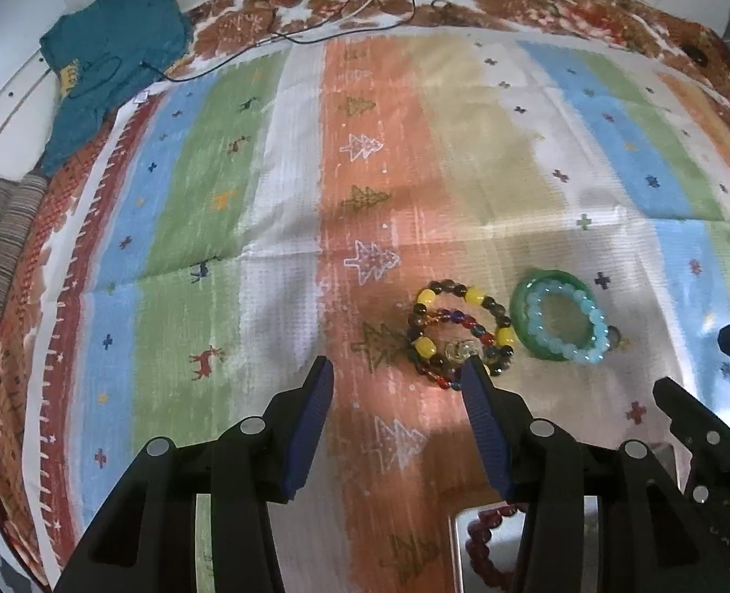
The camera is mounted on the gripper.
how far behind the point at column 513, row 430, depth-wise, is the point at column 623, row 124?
Around 223mm
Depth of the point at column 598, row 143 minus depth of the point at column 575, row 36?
Around -121mm
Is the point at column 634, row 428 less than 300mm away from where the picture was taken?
Yes
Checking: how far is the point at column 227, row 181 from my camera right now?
Around 307mm
